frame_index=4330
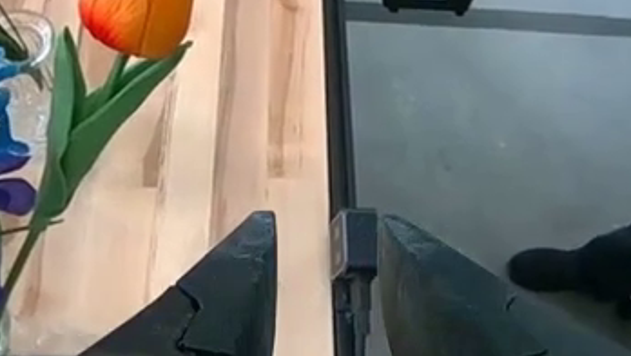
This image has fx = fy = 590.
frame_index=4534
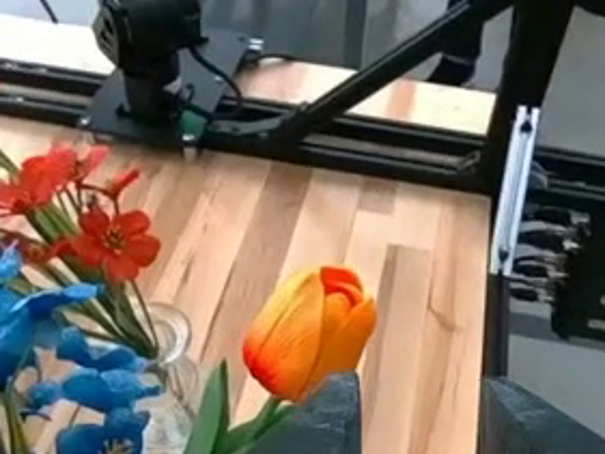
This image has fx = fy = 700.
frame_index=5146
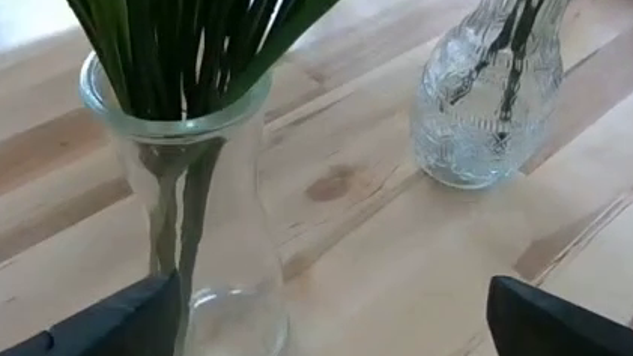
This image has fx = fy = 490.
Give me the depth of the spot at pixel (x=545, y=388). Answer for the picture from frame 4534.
It's roughly 161.9cm from the lens.
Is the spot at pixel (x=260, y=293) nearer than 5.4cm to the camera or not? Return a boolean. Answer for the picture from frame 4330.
False
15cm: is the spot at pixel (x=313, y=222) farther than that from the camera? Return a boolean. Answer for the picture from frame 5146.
True
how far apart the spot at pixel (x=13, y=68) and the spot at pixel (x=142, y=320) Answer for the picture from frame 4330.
17.9cm or so.
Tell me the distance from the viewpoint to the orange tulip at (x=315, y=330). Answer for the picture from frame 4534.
Roughly 19.5cm.
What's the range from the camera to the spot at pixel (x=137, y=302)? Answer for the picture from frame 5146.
I'd say 8.3cm.
